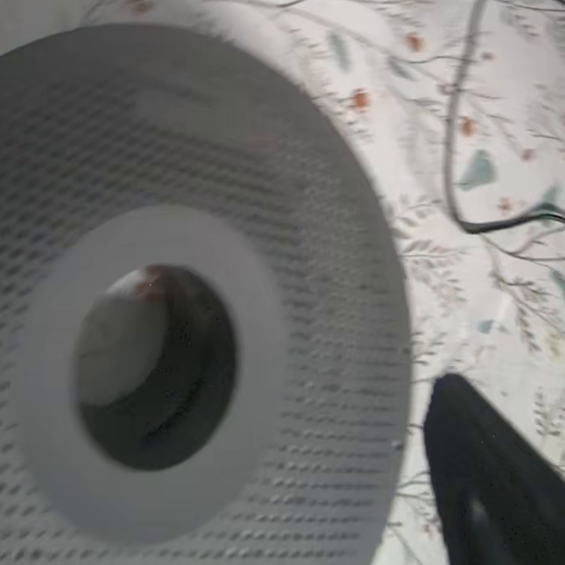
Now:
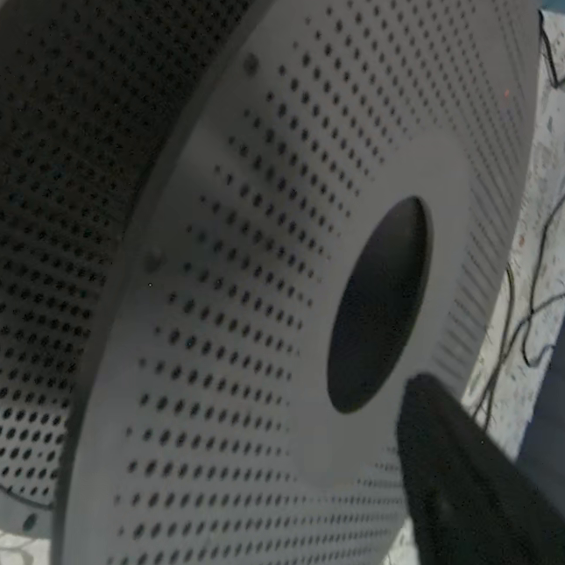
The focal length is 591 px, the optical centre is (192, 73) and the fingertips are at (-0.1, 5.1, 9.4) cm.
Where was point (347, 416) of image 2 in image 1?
[169, 470]
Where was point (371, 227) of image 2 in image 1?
[79, 322]
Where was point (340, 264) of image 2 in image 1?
[40, 375]
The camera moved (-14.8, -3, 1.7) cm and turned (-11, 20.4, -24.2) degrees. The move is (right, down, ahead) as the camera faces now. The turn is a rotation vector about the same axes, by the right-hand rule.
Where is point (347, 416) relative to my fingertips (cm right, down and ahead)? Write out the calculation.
Match in image 1: (169, 470)
Lens distortion: small
Without the rotation = (169, 470) rotated by (11, -20.4, 24.2) degrees = (-182, 274)
Shift in x = -182 - 347 = -529 px
Pixels from centre = -182 - 192 = -374 px
Depth = (focal length · move right - pixels from centre · move ahead) / shift = (591 · (-14.8) - (-374) · 1.7) / (-529) = (-8746.8 - (-635.8)) / (-529) = -8111 / (-529) = 15.3 cm
Right of the camera ≈ 4.0 cm
Down from the camera ≈ 8.3 cm
From the fingertips = (right, down, depth) - fingertips = (4.0, 8.3, 15.3) - (-0.1, 5.1, 9.4) = (4.1, 3.2, 5.9) cm
Is that point where the fingertips would close? no
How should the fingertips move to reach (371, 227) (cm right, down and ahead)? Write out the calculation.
Match in image 1: (79, 322)
Lens distortion: small
Without the rotation = (79, 322) rotated by (11, -20.4, 24.2) degrees = (-232, 108)
Shift in x = -232 - 371 = -603 px
Pixels from centre = -232 - 192 = -424 px
Depth = (focal length · move right - pixels from centre · move ahead) / shift = (591 · (-14.8) - (-424) · 1.7) / (-603) = (-8746.8 - (-720.8)) / (-603) = -8026 / (-603) = 13.3 cm
Right of the camera ≈ 4.0 cm
Down from the camera ≈ 3.2 cm
From the fingertips = (right, down, depth) - fingertips = (4.0, 3.2, 13.3) - (-0.1, 5.1, 9.4) = (4.1, -1.9, 3.9) cm
Is that point where the fingertips would close? no
